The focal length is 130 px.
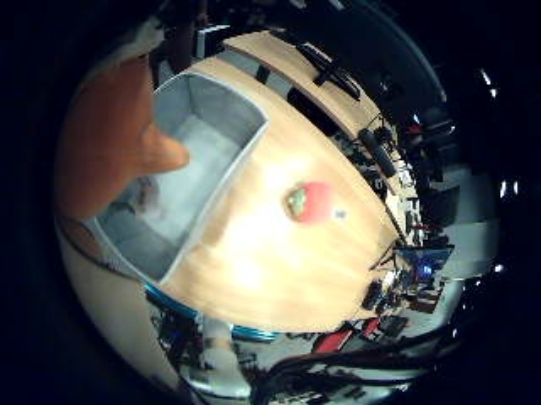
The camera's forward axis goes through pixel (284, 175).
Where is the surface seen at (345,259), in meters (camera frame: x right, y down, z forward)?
(0.260, 0.302, 0.443)

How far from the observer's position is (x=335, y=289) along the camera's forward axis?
0.40 metres

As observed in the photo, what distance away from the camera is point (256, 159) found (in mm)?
362

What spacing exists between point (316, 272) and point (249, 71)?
6.593ft

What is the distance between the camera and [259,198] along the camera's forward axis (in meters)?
0.35

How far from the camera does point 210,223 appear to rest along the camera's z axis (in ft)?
0.94

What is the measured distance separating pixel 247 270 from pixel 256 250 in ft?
0.21

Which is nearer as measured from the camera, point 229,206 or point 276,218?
point 229,206

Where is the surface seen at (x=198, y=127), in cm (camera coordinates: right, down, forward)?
(-23.1, -16.1, 29.1)

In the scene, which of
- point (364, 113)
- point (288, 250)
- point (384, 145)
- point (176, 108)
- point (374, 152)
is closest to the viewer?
point (176, 108)

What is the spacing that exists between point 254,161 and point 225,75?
378 millimetres

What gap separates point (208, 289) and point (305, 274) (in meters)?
0.30

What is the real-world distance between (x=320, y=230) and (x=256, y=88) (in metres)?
0.57

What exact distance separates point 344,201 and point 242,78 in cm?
63.4

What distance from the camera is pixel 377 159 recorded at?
0.49 metres

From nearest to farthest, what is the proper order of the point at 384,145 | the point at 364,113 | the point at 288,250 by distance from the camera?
1. the point at 288,250
2. the point at 364,113
3. the point at 384,145

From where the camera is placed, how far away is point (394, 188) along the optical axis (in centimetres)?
59.5

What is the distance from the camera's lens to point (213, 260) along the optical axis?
27.1cm

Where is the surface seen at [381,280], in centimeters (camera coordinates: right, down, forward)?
(65.6, 63.3, 55.8)

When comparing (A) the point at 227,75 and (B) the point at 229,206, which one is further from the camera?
(A) the point at 227,75

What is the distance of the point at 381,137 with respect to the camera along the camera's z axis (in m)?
0.42

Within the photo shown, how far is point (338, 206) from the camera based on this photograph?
46.5 centimetres

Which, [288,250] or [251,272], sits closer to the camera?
[251,272]
